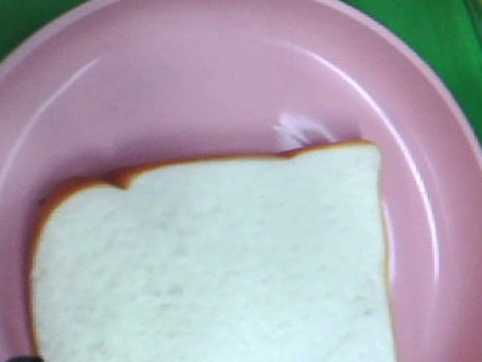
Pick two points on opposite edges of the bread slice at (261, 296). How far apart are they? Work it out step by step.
Real span ≈ 12.5 cm
Opposite edges: (33, 322), (386, 283)
Span in pixels = √((386 − 33)² + (322 − 283)²) = 355 px
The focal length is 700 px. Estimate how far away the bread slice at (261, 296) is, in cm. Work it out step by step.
Depth = focal length × real span ÷ span in pixels = 700 × 12.5 ÷ 355 = 24.6 cm
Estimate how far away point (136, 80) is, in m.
0.245
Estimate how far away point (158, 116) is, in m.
0.250
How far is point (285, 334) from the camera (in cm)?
24.8
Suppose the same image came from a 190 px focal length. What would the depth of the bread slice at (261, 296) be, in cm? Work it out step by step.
Depth = focal length × real span ÷ span in pixels = 190 × 12.5 ÷ 355 = 6.7 cm
